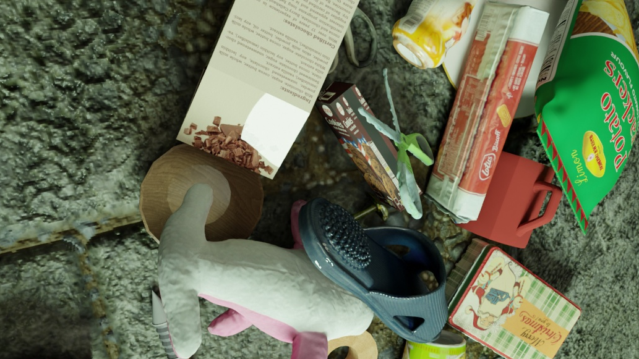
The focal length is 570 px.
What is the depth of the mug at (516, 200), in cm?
64.8
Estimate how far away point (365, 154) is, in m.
0.578
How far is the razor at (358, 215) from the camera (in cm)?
62.0
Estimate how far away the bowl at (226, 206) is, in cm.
54.9
